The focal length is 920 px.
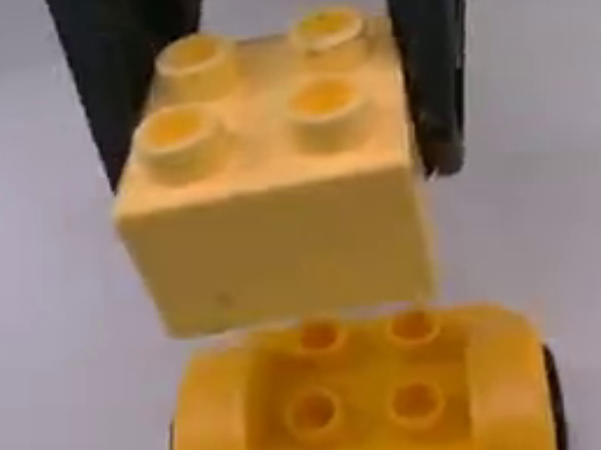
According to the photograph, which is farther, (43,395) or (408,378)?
(43,395)

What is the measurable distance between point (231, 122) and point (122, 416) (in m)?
0.10

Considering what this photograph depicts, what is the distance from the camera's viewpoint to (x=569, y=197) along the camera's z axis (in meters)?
0.20

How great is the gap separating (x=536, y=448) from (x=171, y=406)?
0.08 metres

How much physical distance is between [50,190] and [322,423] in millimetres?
134

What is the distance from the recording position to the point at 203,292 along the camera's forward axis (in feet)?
0.34

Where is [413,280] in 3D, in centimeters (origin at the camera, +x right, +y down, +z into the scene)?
(1.3, 0.6, 10.1)

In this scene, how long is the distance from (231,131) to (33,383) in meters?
0.11

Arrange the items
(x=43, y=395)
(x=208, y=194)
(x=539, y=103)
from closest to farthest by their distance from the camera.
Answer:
(x=208, y=194) < (x=43, y=395) < (x=539, y=103)

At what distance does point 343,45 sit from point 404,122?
17 mm

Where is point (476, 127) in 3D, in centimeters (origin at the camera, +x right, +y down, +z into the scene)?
(4.5, -2.5, 23.1)

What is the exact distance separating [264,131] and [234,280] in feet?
0.06

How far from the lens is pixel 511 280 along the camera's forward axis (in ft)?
0.62

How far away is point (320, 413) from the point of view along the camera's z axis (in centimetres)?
14.3

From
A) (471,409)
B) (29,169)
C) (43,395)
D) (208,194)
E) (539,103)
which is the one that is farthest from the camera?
(29,169)

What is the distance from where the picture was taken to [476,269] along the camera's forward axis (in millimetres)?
192

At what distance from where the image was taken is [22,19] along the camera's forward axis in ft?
1.10

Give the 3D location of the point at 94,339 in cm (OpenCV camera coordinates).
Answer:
(-4.4, 2.5, 20.1)

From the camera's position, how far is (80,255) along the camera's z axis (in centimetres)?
22.5

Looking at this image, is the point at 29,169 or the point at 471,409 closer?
the point at 471,409

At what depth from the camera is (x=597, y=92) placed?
232mm

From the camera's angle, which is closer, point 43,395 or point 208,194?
point 208,194

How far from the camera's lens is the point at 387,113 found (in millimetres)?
99
